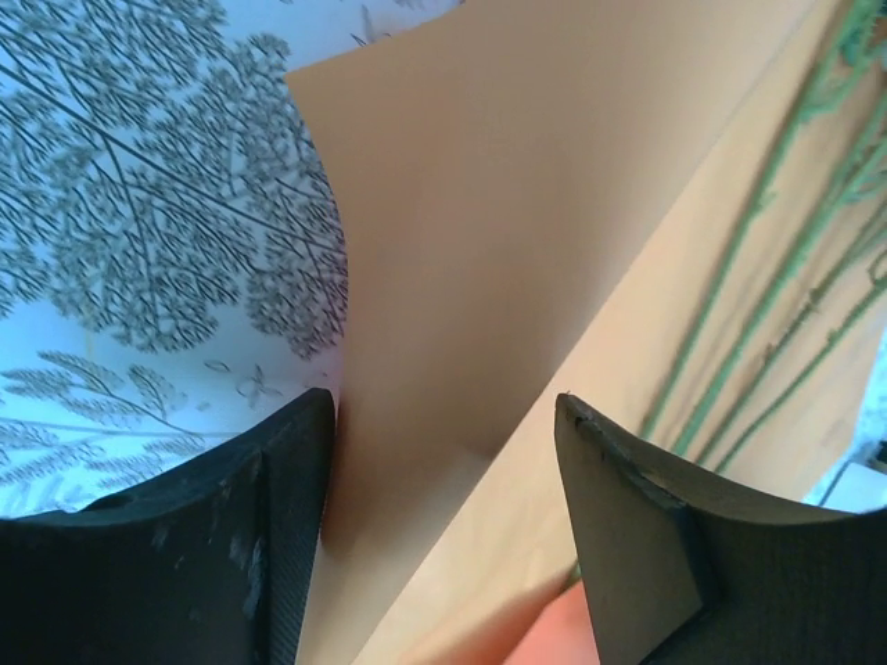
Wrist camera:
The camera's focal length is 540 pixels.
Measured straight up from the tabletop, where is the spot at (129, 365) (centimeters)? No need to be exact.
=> 0
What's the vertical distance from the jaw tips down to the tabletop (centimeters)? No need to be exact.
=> 3
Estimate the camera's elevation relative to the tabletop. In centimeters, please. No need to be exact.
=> 14
